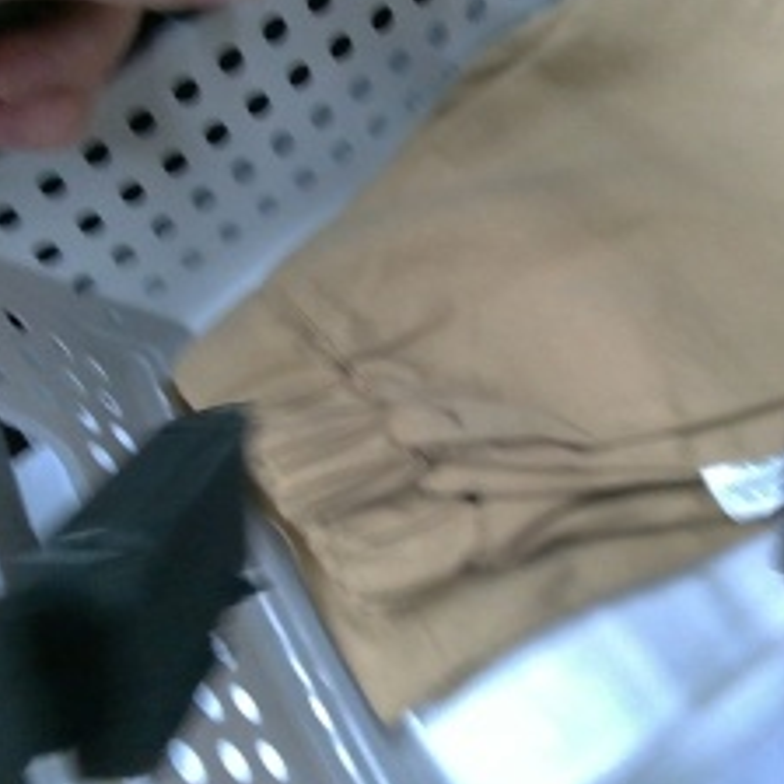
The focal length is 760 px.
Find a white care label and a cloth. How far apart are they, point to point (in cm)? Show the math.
White care label: pixel (750, 488), depth ≈ 16.8 cm
Cloth: pixel (705, 229), depth ≈ 20.7 cm
Offset across the image ≈ 6.6 cm
Depth offset = 20.7 − 16.8 = 3.9 cm
Total distance = √(offset across the image² + depth offset²) = √(6.6² + 3.9²) = 7.7 cm
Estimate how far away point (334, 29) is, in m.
0.219
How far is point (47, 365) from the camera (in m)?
0.206
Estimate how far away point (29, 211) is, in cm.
20.6
